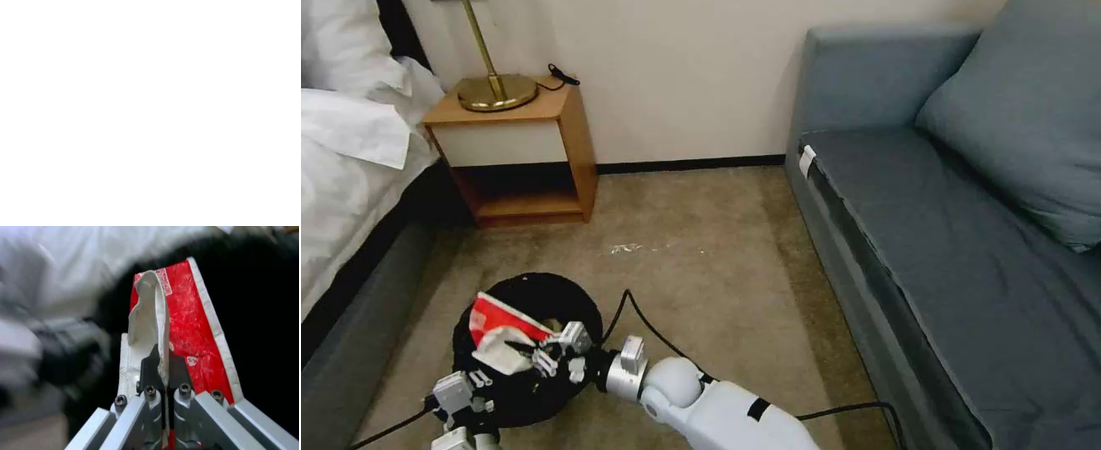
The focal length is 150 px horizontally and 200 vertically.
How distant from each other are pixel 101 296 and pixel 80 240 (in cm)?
13.6

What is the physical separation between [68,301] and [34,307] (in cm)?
9.2

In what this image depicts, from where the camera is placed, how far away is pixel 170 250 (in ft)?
1.839

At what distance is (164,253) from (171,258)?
1.18 inches

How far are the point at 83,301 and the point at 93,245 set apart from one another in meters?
0.134

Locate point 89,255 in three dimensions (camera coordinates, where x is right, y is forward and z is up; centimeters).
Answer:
(-18.3, 46.9, 18.6)

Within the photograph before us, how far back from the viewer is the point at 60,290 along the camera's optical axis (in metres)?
0.459

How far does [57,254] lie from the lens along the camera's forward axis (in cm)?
44.1

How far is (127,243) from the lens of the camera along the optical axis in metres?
0.509

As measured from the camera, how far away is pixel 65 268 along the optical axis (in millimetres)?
449

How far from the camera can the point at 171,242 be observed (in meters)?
0.560

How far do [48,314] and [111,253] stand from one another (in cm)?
24.8

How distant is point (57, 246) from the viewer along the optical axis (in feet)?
1.441

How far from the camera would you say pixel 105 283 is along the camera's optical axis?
506 mm

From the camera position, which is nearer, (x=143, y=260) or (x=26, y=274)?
(x=26, y=274)

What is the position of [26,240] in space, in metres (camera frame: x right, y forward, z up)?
(-0.337, 0.415, 0.196)

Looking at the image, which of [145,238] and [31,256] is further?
[145,238]

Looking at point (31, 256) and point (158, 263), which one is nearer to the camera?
point (31, 256)

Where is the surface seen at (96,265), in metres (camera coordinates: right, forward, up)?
(-0.166, 0.480, 0.168)

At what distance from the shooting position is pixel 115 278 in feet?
1.675

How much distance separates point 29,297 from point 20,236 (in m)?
0.123
